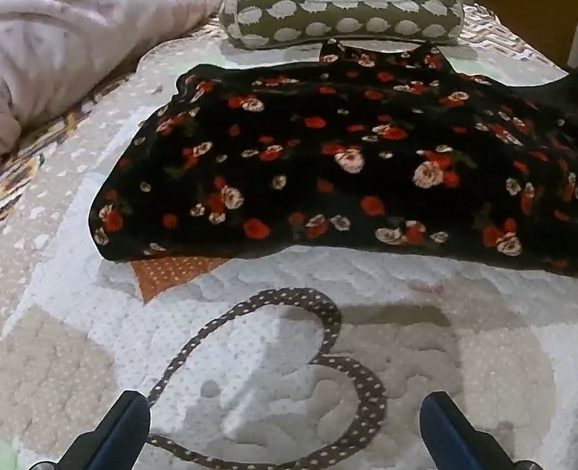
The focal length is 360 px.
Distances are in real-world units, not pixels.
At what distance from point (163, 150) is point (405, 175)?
15.7 cm

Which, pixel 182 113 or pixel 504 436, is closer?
pixel 504 436

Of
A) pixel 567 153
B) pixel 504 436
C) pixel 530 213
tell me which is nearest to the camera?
pixel 504 436

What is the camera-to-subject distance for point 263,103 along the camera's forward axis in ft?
0.774

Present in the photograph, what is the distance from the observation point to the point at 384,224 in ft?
0.618

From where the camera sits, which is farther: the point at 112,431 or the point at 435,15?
the point at 435,15

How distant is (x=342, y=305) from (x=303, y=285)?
0.087 feet

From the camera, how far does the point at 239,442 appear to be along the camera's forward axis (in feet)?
0.463

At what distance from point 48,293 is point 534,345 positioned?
31.4 centimetres

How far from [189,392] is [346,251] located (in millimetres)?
124

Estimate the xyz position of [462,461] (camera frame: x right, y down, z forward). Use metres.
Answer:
(0.046, 0.056, 0.071)

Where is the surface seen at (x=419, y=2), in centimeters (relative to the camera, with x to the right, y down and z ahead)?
(21.8, -41.0, 49.9)

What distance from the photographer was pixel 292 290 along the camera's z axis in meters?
0.203

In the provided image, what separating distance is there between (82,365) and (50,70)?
1.479ft

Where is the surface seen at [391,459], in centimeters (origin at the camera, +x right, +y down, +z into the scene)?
(4.6, 9.6, 13.1)

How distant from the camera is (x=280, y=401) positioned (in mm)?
155

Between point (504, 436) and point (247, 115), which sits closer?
point (504, 436)

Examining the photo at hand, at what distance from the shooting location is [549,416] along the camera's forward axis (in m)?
0.132

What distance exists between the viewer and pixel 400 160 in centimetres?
17.8

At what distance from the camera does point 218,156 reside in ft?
0.707

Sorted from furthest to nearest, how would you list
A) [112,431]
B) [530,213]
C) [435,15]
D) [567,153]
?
1. [435,15]
2. [567,153]
3. [530,213]
4. [112,431]

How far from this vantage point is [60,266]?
9.03 inches

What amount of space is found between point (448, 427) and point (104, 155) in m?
0.369
